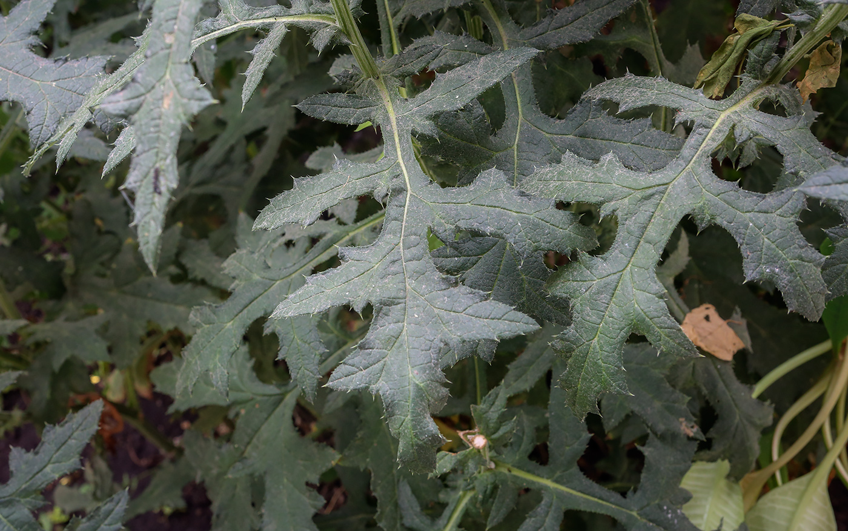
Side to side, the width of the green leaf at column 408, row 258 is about 0.24 meters.
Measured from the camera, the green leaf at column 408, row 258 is 0.58 meters away.
